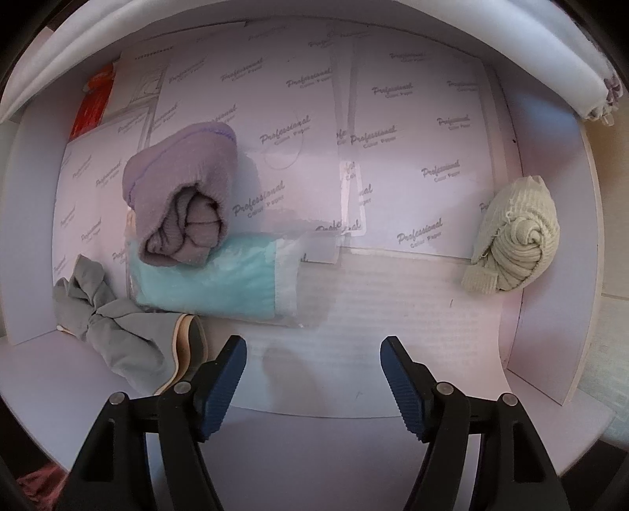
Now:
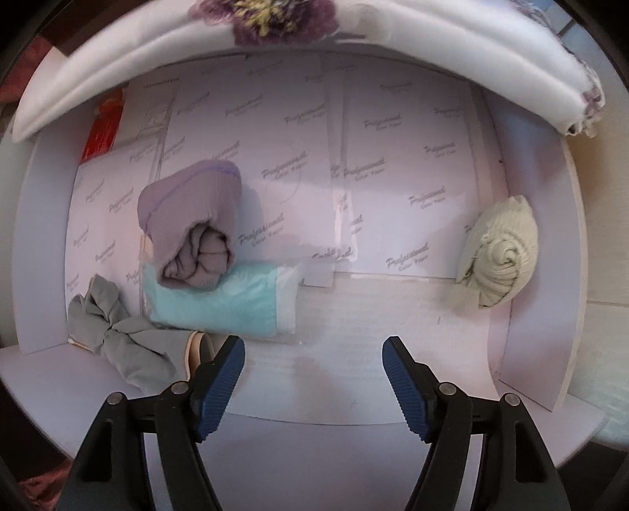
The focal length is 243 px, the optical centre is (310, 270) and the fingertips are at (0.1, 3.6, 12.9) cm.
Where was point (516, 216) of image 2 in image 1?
[538, 196]
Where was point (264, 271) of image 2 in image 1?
[261, 244]
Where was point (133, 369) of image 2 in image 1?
[118, 357]
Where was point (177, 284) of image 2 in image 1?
[162, 260]
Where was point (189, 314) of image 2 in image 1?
[177, 294]
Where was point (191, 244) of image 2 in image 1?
[177, 213]
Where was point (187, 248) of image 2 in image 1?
[173, 217]
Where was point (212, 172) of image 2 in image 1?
[203, 134]
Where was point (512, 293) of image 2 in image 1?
[532, 278]
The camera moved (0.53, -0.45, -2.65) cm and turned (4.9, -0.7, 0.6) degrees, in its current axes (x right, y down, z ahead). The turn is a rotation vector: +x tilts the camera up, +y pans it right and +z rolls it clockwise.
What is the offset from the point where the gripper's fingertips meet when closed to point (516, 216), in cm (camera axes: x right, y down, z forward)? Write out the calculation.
In image 1: (538, 196)
Lens distortion: too large to triangulate
Depth by eye ≈ 15.0 cm
Right of the camera ≈ 17.9 cm
Down from the camera ≈ -4.7 cm
Offset = (right, down, depth) − fingertips = (17.9, -4.7, 15.0) − (0.1, 3.6, 12.9) = (17.8, -8.3, 2.1) cm
Would closing now pinch that exact spot? no
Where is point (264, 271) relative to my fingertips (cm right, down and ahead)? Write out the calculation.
In image 1: (261, 244)
Lens distortion: small
With the camera's turn undone = (261, 244) rotated by (-4.9, 0.7, -0.6) degrees = (264, 265)
Shift in y = 265 − 271 = -6 px, too small to triangulate
Depth by eye ≈ 20.6 cm
Right of the camera = (x − centre x) × depth ÷ focal length = (264 − 310) × 20.6 ÷ 243 = -3.9 cm
Down from the camera = (y − centre y) × depth ÷ focal length = (271 − 270) × 20.6 ÷ 243 = 0.1 cm
Offset = (right, down, depth) − fingertips = (-3.9, 0.1, 20.6) − (0.1, 3.6, 12.9) = (-4.0, -3.5, 7.7) cm
Would closing now pinch that exact spot? no
